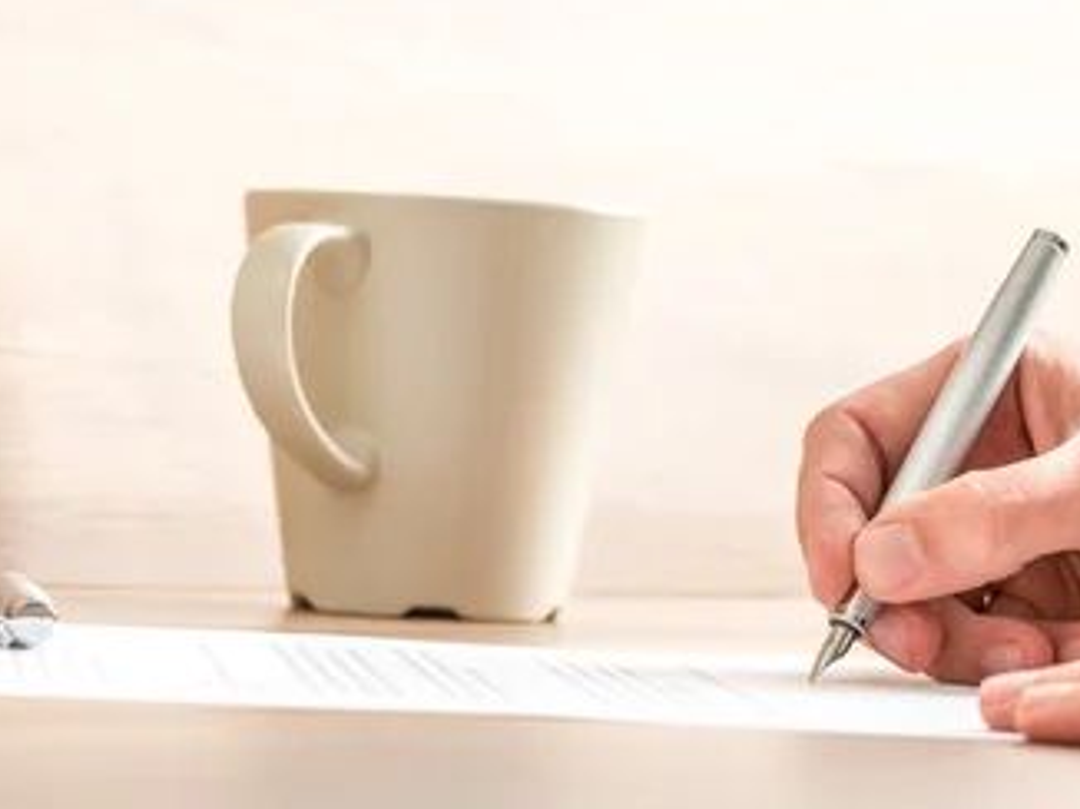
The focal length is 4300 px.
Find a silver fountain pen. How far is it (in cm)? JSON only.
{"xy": [959, 412], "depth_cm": 104.5}
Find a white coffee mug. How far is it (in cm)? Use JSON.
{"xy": [432, 392], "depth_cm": 107.9}
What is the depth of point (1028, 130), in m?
1.305
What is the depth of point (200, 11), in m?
1.183
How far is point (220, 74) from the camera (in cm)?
118.5
